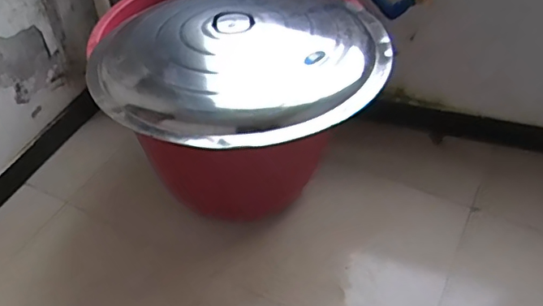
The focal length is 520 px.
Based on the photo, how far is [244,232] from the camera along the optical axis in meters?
1.598

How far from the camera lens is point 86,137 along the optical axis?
173.5 cm

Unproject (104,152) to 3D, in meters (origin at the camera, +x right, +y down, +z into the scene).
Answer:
(-0.578, -0.003, 1.718)

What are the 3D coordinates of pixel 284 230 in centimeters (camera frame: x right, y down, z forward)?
(3.6, 24.4, 163.1)

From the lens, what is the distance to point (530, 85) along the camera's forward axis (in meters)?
1.661

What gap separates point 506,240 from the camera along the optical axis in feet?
5.255

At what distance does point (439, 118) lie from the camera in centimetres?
180.3

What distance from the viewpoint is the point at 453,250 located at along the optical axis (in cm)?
164.5

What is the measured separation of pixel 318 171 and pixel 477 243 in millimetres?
521

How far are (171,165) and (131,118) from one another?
502 mm

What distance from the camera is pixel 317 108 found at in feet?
3.855

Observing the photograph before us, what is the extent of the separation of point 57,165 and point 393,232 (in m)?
1.156

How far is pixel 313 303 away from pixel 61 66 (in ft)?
3.845

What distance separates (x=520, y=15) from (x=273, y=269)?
3.304ft

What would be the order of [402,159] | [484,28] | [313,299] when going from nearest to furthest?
1. [313,299]
2. [484,28]
3. [402,159]

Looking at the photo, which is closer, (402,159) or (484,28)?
(484,28)

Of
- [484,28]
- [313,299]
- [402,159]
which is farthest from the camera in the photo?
[402,159]

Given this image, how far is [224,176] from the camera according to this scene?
164.4cm

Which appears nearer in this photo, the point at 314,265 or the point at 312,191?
the point at 314,265

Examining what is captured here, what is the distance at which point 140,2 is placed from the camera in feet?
4.730

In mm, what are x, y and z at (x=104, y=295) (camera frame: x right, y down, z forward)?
(-531, 454, 1577)

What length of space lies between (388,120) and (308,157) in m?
0.306

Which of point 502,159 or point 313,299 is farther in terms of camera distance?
point 502,159
